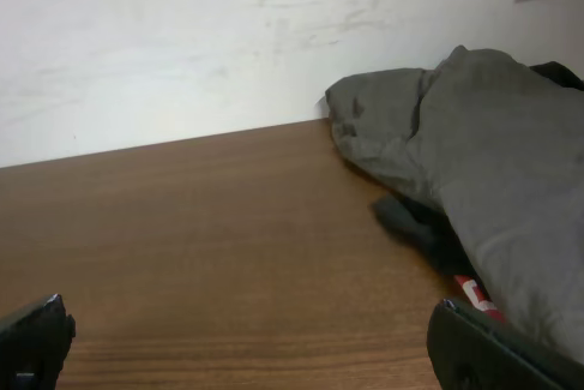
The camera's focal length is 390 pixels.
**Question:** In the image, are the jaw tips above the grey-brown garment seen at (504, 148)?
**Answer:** No

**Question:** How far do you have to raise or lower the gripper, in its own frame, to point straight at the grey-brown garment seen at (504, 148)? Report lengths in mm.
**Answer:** 55 millimetres down

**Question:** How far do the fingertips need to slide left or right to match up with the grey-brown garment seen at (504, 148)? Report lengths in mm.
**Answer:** 233 millimetres right

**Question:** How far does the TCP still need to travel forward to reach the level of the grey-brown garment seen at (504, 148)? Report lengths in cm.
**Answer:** Roughly 26.2 centimetres

